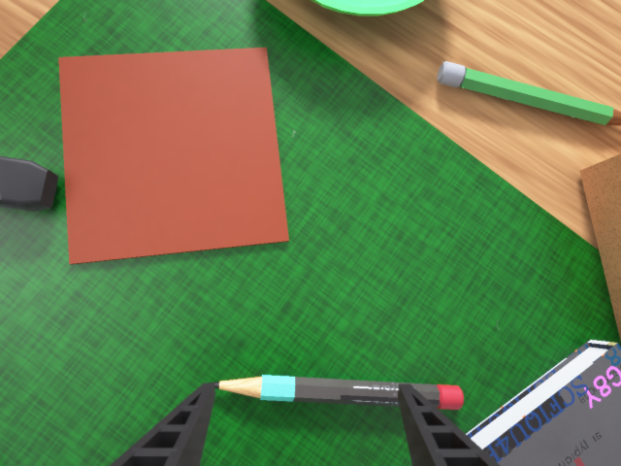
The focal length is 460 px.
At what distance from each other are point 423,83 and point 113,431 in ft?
0.641

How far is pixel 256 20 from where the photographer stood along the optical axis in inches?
8.13

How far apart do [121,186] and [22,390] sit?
0.085 m

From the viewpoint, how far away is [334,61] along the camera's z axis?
0.208 meters

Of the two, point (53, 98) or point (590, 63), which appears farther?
point (590, 63)

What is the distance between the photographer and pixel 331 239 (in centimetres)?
19.6

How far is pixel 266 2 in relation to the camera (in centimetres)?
20.8

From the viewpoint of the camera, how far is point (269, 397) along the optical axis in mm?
176

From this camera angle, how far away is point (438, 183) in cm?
20.5

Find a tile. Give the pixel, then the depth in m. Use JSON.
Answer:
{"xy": [170, 153], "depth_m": 0.191}

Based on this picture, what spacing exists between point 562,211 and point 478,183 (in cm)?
4.2

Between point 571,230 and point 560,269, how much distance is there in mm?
19

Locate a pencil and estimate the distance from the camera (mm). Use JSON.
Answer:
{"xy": [339, 391], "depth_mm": 178}

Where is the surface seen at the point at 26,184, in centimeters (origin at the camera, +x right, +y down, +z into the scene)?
(-10.5, -1.8, 17.1)

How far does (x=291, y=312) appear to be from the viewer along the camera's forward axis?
0.189 meters

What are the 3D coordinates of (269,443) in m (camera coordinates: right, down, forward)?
(-0.016, 0.082, 0.181)

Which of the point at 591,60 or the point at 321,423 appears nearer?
the point at 321,423

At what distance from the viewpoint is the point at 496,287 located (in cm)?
20.1

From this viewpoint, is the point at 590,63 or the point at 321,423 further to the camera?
the point at 590,63
